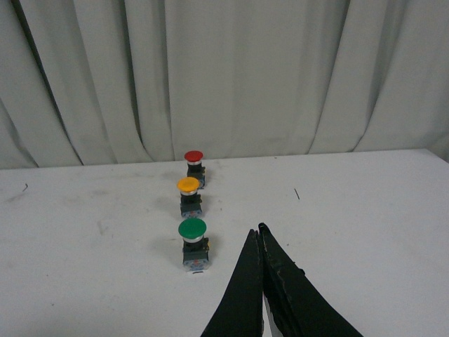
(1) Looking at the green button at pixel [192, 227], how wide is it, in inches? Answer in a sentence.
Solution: Edge to edge, the green button at pixel [192, 227] spans 1.4 inches.
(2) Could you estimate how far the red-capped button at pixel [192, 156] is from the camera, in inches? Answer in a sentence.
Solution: The red-capped button at pixel [192, 156] sits 21.9 inches from the camera.
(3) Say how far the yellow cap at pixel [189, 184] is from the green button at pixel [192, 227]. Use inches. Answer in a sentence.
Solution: The distance separating the yellow cap at pixel [189, 184] and the green button at pixel [192, 227] is roughly 4.1 inches.
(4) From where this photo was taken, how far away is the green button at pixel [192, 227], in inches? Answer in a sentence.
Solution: From the viewpoint of this photo, the green button at pixel [192, 227] is 15.0 inches away.
